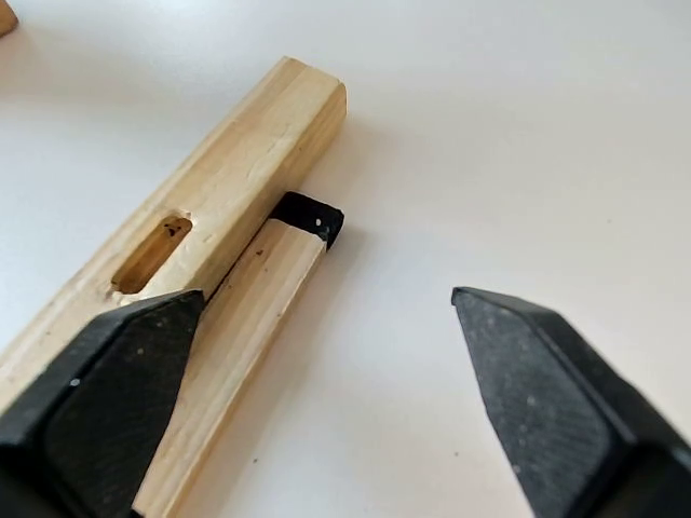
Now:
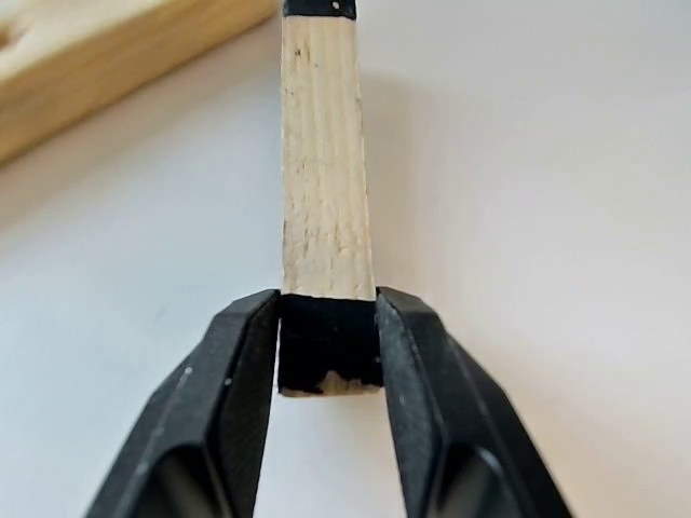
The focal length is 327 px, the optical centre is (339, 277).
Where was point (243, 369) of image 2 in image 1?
on the gripper
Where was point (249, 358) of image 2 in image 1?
on the gripper
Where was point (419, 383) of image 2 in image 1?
on the gripper
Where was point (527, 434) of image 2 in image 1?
on the gripper
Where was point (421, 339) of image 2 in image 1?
on the gripper
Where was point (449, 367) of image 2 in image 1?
on the gripper
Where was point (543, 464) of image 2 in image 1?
on the gripper
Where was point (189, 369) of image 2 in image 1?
on the gripper
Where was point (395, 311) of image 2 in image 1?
on the gripper
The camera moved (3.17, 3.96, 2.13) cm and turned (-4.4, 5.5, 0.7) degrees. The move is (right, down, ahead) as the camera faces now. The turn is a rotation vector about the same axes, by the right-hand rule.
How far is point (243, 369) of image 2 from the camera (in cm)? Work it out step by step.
Match in image 1: it moves with the camera, so can't triangulate
Estimated depth ≈ 6.6 cm
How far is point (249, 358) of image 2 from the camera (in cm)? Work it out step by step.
Match in image 1: it moves with the camera, so can't triangulate
Estimated depth ≈ 7.0 cm
